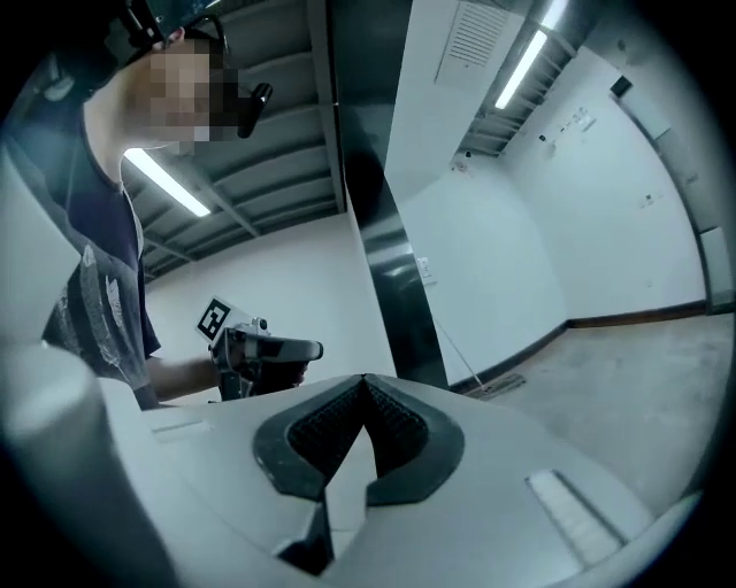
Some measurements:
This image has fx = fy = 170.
foreground pick, the spot at pixel (346,241) vs the spot at pixel (488,394)	The spot at pixel (488,394).
measured depth of the spot at pixel (299,195)	7 feet.
the spot at pixel (351,287) depth value	8 feet.
the spot at pixel (305,298) camera range	8 feet.
depth to the spot at pixel (481,248)	7 feet.
the spot at pixel (250,376) / the spot at pixel (351,287) distance	7 feet.
